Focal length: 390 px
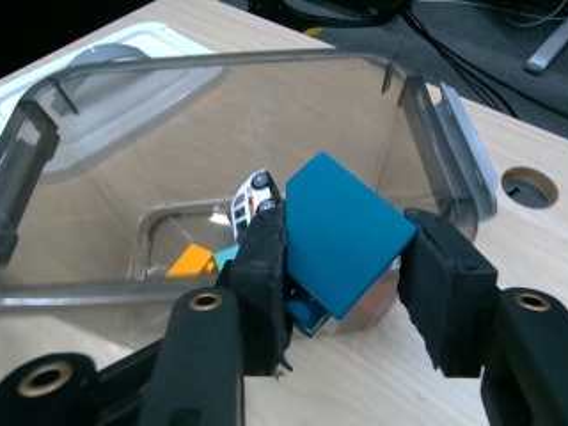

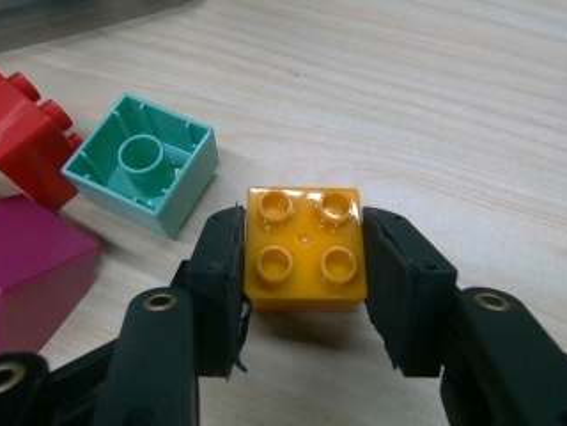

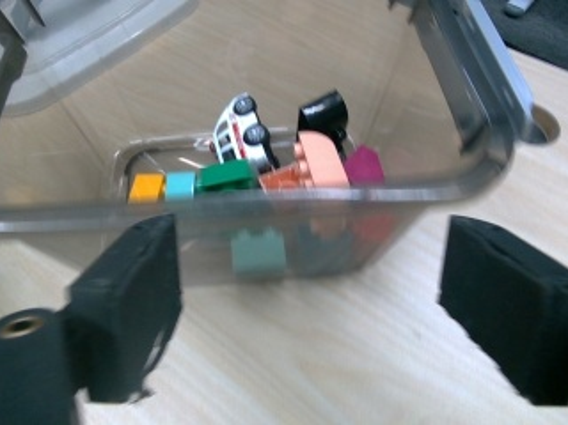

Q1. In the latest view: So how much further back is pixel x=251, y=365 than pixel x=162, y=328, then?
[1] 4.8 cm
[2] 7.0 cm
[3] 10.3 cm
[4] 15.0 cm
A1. [4] 15.0 cm

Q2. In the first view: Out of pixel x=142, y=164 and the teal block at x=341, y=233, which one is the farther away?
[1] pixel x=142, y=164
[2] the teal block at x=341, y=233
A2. [1] pixel x=142, y=164

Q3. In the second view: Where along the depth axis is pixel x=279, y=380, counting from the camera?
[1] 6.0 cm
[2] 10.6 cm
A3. [2] 10.6 cm

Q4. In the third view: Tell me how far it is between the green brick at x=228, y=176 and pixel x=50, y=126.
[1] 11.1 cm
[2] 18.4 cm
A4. [1] 11.1 cm

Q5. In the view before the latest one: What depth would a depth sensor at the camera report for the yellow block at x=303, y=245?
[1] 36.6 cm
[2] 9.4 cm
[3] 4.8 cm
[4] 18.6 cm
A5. [2] 9.4 cm

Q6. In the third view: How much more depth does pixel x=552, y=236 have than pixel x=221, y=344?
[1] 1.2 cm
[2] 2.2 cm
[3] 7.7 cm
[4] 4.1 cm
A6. [4] 4.1 cm

